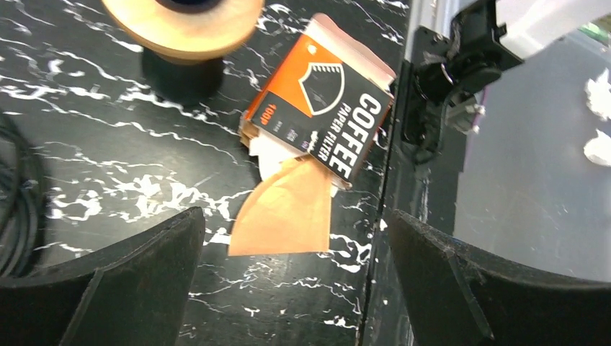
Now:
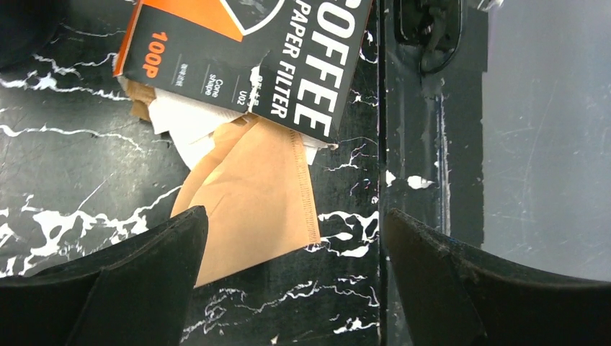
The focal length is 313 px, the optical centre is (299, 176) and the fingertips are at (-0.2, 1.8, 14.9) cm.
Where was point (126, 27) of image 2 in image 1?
[252, 99]
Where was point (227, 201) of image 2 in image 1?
[281, 200]
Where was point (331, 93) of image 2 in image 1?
[353, 155]
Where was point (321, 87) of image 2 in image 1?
[348, 150]
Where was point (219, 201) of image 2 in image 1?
[277, 198]
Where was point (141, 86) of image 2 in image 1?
[253, 128]
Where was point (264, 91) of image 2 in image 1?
[317, 144]
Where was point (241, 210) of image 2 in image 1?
[287, 209]
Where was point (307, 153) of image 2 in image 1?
[332, 189]
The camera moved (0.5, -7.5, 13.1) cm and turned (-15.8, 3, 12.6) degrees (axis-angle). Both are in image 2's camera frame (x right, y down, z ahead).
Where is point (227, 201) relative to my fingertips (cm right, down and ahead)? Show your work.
Same point in image 1: (281, 200)
Lens distortion: small
Without the rotation = (281, 200) rotated by (15.8, -3, -12.6) degrees = (260, 119)
Disparity in y = 119 - 201 = -82 px
Pixels from centre = 119 - 176 = -57 px
Depth = (focal length * move down - pixels from centre * move ahead) / disparity = (313 * (-7.5) - (-57) * 13.1) / (-82) = (-2347.5 - (-746.7)) / (-82) = -1600.8 / (-82) = 19.5 cm
Right of the camera = (x - centre x) * depth / focal length = (227 - 299) * 19.5 / 313 = -4.5 cm
Down from the camera = (y - centre y) * depth / focal length = (201 - 176) * 19.5 / 313 = 1.6 cm
Offset = (right, down, depth) - fingertips = (-4.5, 1.6, 19.5) - (-0.2, 1.8, 14.9) = (-4.3, -0.2, 4.6) cm
Is that point where the fingertips would close? no
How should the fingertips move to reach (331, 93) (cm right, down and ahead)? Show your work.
Same point in image 1: (353, 155)
Lens distortion: small
Without the rotation = (353, 155) rotated by (15.8, -3, -12.6) degrees = (323, 55)
Disparity in y = 55 - 93 = -38 px
Pixels from centre = 55 - 176 = -121 px
Depth = (focal length * move down - pixels from centre * move ahead) / disparity = (313 * (-7.5) - (-121) * 13.1) / (-38) = (-2347.5 - (-1585.1)) / (-38) = -762.4 / (-38) = 20.1 cm
Right of the camera = (x - centre x) * depth / focal length = (331 - 299) * 20.1 / 313 = 2.1 cm
Down from the camera = (y - centre y) * depth / focal length = (93 - 176) * 20.1 / 313 = -5.3 cm
Offset = (right, down, depth) - fingertips = (2.1, -5.3, 20.1) - (-0.2, 1.8, 14.9) = (2.3, -7.1, 5.2) cm
Is that point where the fingertips would close? no
